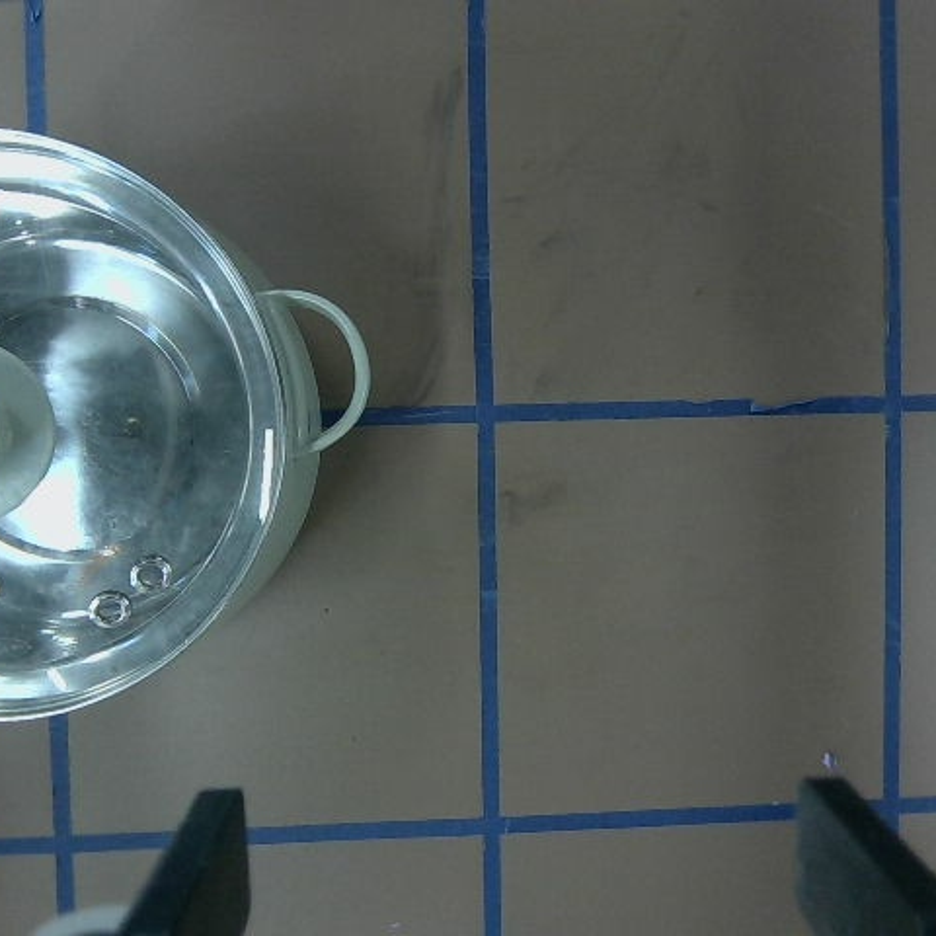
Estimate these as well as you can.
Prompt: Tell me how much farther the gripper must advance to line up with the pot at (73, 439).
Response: Projected onto the approach axis, the distance from the fingertips to the pot at (73, 439) comes to 10.6 in.

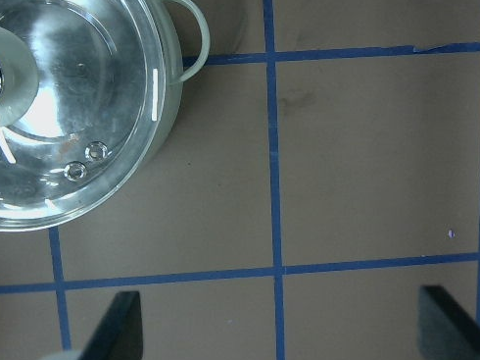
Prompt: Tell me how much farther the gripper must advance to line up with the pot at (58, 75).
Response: Projected onto the approach axis, the distance from the fingertips to the pot at (58, 75) comes to 9.5 in.

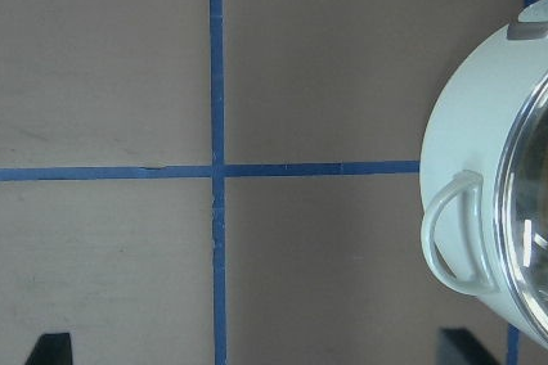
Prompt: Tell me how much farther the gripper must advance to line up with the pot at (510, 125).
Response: Projected onto the approach axis, the distance from the fingertips to the pot at (510, 125) comes to 7.0 in.

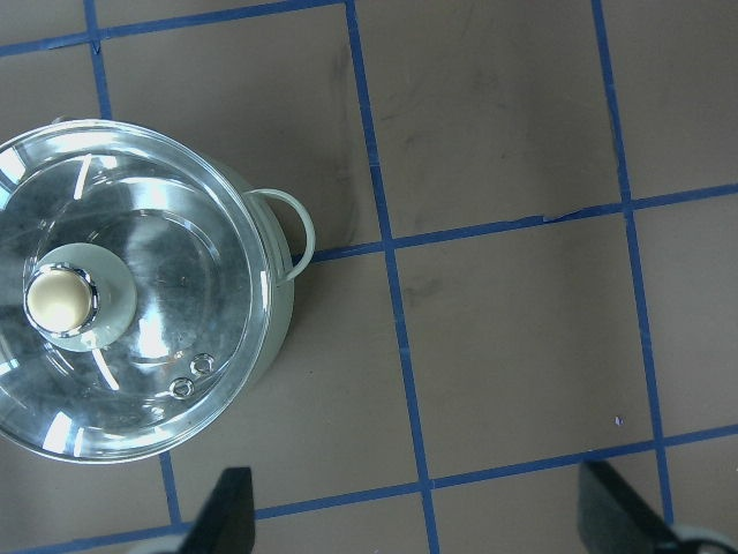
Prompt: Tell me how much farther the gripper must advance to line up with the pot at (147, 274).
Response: Projected onto the approach axis, the distance from the fingertips to the pot at (147, 274) comes to 10.8 in.

